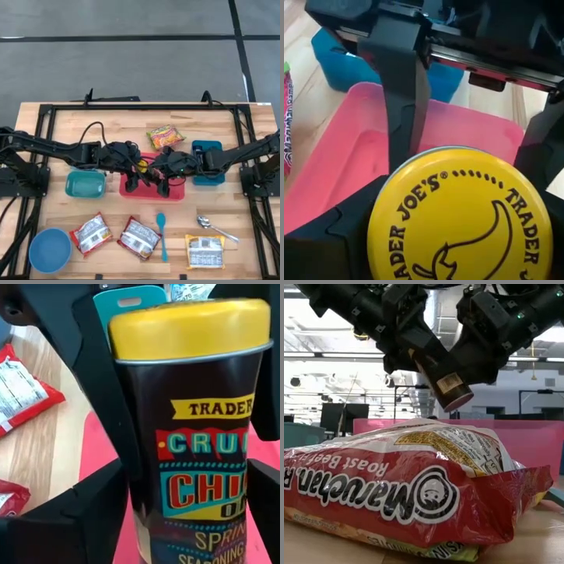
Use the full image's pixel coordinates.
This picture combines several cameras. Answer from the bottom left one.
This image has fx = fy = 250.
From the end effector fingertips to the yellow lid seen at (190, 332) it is 6.5 cm.
